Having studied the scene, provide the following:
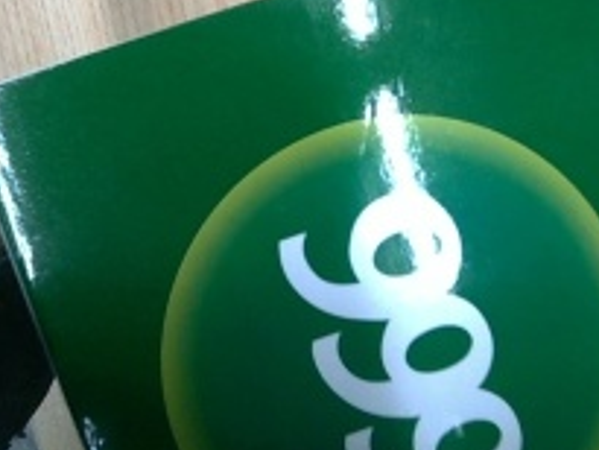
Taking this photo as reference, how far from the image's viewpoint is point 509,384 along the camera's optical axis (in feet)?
0.237

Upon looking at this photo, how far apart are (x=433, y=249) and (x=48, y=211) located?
0.044m

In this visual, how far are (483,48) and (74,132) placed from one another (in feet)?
0.153

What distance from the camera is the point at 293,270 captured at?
0.071 metres

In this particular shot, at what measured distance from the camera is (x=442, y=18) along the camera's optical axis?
2.71 inches

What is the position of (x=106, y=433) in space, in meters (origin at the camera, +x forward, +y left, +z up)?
(0.075, 0.022, -0.024)

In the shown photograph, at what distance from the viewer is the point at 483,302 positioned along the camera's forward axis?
7.2cm

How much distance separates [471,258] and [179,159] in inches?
1.36

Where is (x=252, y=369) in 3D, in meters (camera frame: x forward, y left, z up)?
(0.073, 0.005, -0.016)

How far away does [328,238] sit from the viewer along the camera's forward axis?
0.233 feet

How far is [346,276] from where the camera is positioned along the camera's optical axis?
7.1cm

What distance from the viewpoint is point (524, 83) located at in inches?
2.75

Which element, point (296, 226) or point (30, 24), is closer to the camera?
point (296, 226)

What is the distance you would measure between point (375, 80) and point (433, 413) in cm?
3.8

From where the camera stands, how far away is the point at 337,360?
0.072 meters

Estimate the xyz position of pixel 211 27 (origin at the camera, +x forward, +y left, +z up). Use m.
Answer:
(0.069, 0.010, 0.022)

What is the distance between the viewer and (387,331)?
72 mm

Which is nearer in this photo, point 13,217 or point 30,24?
point 13,217

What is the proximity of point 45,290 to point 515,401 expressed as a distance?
54 mm
